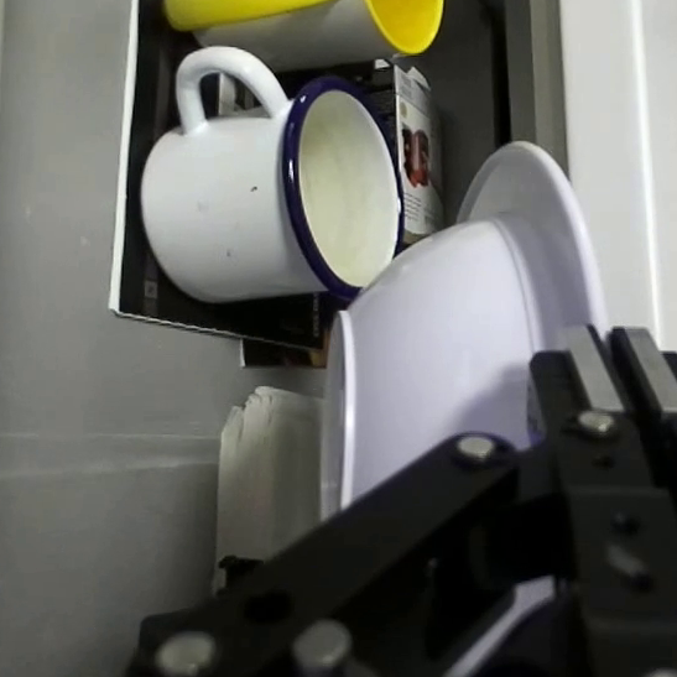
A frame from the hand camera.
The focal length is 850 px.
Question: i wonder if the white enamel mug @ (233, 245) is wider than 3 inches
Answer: Yep.

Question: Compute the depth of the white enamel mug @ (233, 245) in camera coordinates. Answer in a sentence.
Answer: The depth is 13.1 inches.

